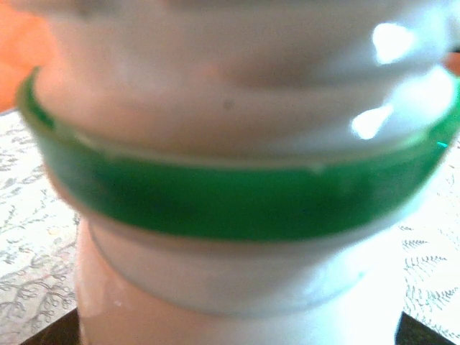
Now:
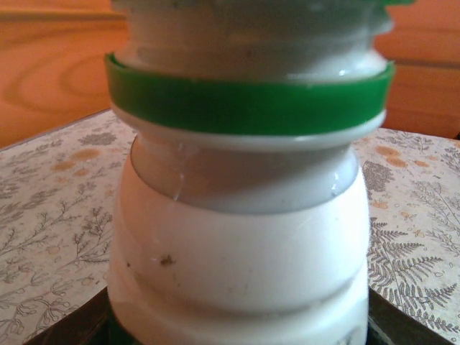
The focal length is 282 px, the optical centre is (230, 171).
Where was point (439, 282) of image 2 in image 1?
[441, 284]
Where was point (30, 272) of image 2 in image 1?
[30, 253]
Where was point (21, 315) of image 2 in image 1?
[22, 298]
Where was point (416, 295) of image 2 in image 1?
[416, 297]
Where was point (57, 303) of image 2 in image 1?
[57, 287]
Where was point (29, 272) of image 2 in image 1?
[29, 253]
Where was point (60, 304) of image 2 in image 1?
[60, 288]
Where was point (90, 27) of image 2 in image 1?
out of view
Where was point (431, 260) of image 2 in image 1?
[435, 260]
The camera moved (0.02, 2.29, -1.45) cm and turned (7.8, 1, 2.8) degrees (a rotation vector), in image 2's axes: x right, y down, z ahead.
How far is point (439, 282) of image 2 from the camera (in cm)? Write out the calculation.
In image 1: (441, 284)
Lens distortion: small
Without the rotation = (441, 284) rotated by (-7.8, -1, -2.8) degrees = (453, 318)
Shift in y = 318 - 282 = 36 px
Pixels from centre = 318 - 171 = 147 px
Depth = (focal length × move down - pixels from centre × move ahead) / shift = (282 × 2.29 - 147 × (-1.45)) / 36 = (645.78 - (-213.15)) / 36 = 858.93 / 36 = 23.9 cm
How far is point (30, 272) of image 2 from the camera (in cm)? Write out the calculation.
In image 1: (30, 253)
Lens distortion: small
Without the rotation = (30, 253) rotated by (-7.8, -1, -2.8) degrees = (17, 309)
Shift in y = 309 - 272 = 37 px
Pixels from centre = 309 - 171 = 138 px
Depth = (focal length × move down - pixels from centre × move ahead) / shift = (282 × 2.29 - 138 × (-1.45)) / 37 = (645.78 - (-200.1)) / 37 = 845.88 / 37 = 22.9 cm
